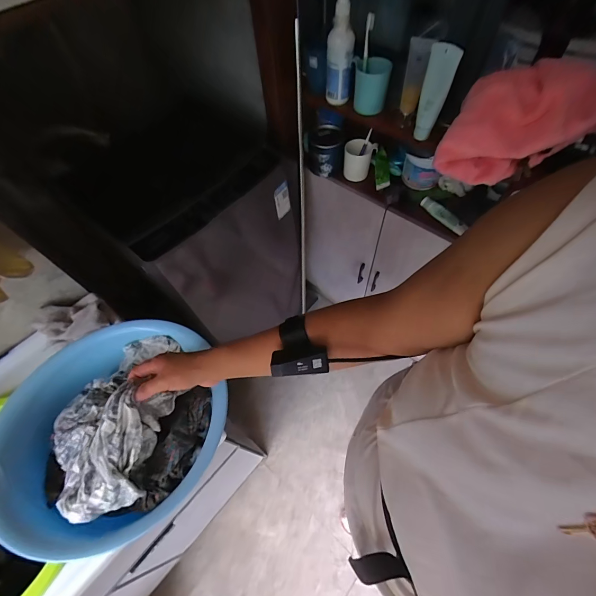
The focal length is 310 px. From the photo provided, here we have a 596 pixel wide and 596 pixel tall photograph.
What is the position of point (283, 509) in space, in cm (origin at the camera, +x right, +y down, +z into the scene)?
(-5.4, 82.1, 118.8)

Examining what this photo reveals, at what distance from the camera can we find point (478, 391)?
0.758ft

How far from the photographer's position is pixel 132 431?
16.74 inches

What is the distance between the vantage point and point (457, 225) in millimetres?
833

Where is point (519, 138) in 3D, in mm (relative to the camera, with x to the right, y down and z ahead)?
(411, -295, 569)

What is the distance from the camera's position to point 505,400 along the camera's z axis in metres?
0.213

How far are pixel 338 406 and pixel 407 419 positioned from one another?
1.066 metres

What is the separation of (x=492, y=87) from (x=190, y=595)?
1.680 metres

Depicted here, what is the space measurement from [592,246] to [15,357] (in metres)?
0.978

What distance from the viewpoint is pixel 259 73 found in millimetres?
843

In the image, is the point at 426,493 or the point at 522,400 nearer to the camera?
the point at 522,400

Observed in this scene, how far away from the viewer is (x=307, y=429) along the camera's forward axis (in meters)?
1.288

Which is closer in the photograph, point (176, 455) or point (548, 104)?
point (176, 455)

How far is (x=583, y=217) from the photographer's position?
0.563ft

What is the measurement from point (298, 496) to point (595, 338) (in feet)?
4.240

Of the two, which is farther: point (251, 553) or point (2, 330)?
point (251, 553)

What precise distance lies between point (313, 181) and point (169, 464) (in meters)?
0.827

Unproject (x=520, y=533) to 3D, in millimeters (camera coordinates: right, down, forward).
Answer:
(150, 160, 208)

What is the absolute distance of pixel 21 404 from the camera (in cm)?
53.6

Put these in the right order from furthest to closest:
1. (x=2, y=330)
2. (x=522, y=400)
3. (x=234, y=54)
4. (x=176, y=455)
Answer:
(x=234, y=54) → (x=2, y=330) → (x=176, y=455) → (x=522, y=400)

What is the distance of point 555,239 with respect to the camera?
0.183 metres

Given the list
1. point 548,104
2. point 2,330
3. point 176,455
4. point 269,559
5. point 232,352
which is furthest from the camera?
point 269,559

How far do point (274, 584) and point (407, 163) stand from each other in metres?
1.473
